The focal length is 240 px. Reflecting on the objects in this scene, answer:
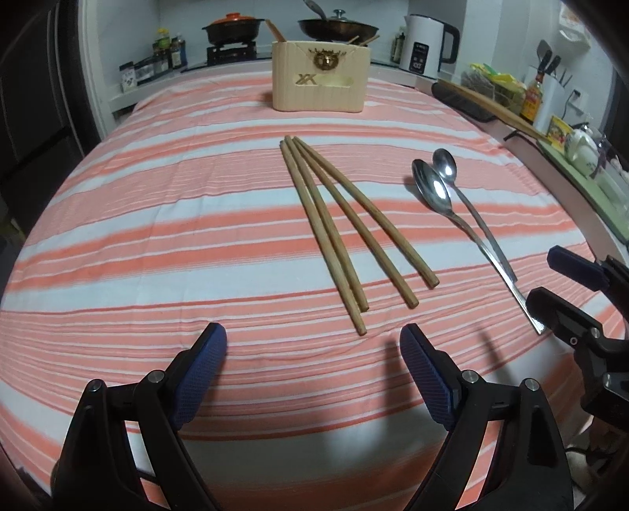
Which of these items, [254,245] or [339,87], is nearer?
[254,245]

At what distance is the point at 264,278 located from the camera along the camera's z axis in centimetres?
15.0

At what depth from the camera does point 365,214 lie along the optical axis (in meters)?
0.191

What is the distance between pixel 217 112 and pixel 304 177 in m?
0.270

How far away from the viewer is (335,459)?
86 millimetres

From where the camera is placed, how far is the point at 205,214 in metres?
0.183

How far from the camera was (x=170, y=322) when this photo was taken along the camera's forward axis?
0.125m

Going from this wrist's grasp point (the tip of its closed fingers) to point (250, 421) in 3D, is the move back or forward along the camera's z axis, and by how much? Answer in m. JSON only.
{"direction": "back", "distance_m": 0.034}

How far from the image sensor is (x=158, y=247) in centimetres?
16.1

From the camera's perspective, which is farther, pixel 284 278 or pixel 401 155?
pixel 401 155

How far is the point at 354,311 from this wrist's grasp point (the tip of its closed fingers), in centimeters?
2.5

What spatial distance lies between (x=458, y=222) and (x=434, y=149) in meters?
0.165

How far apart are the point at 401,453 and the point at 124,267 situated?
21.9 cm

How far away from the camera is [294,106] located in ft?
1.118

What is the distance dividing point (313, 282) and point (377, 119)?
0.330 meters

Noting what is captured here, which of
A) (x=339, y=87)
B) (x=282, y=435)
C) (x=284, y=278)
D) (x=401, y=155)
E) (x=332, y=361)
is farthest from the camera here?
(x=339, y=87)

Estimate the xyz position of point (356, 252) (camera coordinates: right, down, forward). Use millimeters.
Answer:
(30, -5, 166)

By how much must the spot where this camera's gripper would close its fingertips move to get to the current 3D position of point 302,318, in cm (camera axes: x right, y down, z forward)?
(-0.5, -0.2, 0.4)

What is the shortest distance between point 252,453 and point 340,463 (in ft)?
0.137

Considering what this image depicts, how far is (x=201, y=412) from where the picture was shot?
9.6 cm

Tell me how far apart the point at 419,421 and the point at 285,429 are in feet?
0.226

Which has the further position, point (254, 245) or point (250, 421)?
point (254, 245)

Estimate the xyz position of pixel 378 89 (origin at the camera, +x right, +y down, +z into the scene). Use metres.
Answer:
(0.175, -0.448, 0.508)

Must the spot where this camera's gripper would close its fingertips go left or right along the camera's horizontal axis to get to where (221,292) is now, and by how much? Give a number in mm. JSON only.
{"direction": "left", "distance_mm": 55}

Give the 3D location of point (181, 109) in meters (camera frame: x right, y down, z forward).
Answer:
(-0.273, -0.313, 0.379)

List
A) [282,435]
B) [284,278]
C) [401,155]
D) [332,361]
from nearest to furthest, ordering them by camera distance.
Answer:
[282,435], [332,361], [284,278], [401,155]

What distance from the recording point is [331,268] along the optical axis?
156mm
